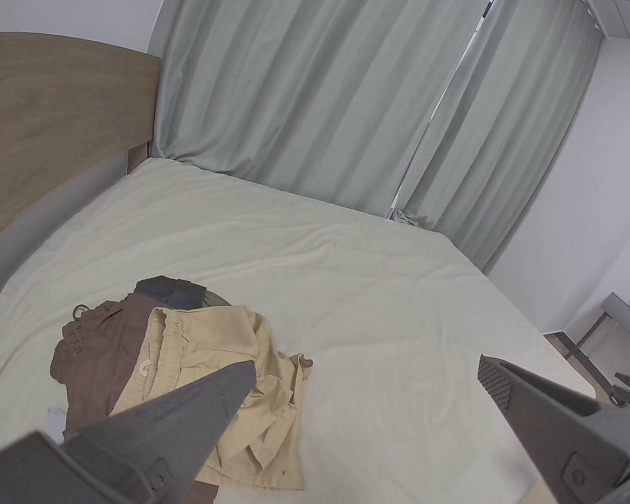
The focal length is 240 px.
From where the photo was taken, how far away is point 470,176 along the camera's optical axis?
144.7 cm

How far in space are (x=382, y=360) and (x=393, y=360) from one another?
0.033 meters

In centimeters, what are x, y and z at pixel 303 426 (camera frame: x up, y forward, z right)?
(-30.2, 37.0, -3.2)

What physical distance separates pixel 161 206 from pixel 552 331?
9.763 ft

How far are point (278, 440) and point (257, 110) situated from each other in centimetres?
124.2

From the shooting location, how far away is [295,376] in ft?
1.342

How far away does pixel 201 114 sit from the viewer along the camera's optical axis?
3.399ft

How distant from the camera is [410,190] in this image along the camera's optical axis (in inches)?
56.96

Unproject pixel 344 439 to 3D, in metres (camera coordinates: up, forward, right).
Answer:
(-0.335, 0.363, 0.038)

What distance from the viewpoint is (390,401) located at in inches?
17.62

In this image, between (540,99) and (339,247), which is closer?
(339,247)

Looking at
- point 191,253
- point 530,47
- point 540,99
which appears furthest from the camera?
point 540,99

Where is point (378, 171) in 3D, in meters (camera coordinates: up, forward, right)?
(0.483, 1.347, 0.368)

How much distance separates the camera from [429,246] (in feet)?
4.448

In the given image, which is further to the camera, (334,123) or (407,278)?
(334,123)

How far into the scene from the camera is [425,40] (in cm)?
91.0

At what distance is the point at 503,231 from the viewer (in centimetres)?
171.1

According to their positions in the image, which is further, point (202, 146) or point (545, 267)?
point (545, 267)

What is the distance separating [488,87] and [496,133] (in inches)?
14.15

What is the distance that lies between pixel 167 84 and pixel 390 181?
131.4 cm

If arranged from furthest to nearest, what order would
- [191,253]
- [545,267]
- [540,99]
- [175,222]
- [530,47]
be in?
[545,267]
[540,99]
[530,47]
[175,222]
[191,253]

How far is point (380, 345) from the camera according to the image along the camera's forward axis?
578 millimetres

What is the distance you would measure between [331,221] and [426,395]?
0.863 metres
